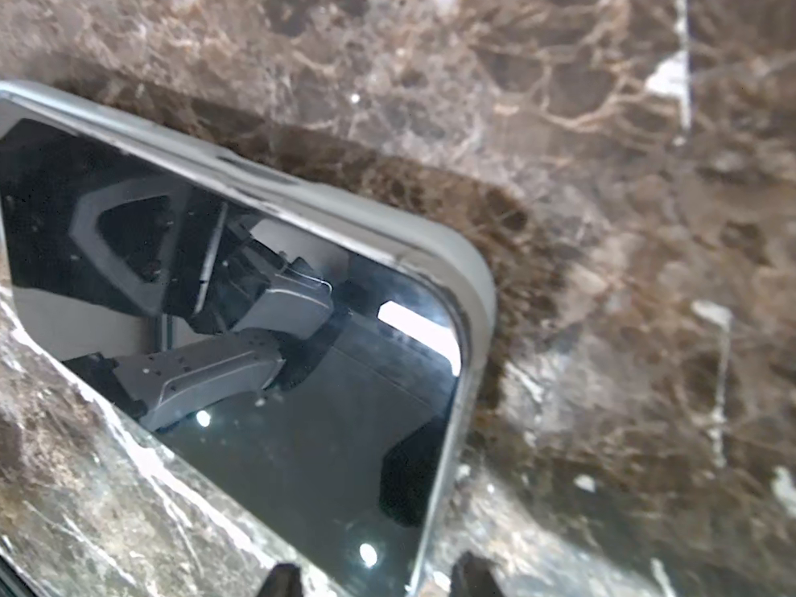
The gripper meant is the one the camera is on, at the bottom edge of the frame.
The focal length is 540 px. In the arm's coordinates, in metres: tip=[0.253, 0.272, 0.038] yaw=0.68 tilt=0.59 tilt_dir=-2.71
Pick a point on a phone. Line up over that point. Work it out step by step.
Phone: at (274, 317)
Going straight down, the gripper lands at: (399, 555)
Error right in the image ≈ -0.027 m
Error up in the image ≈ 0.040 m
Image right, in the arm's axes = (cos(yaw), sin(yaw)) = (cos(0.68), sin(0.68)) = (0.778, 0.629)
Image up, in the arm's axes = (-sin(yaw), cos(yaw)) = (-0.629, 0.778)
Move = error right × image right + error up × image up = -0.027 × (0.778, 0.629) + 0.040 × (-0.629, 0.778) = (-0.046, 0.014) m
Goal = tip + move = (0.253, 0.272) + (-0.046, 0.014) = (0.207, 0.286) m
Distance to move = √((-0.046)² + 0.014²) = 0.048 m
Already lined up (within 0.02 m)? 0.048 ≥ 0.02, so no
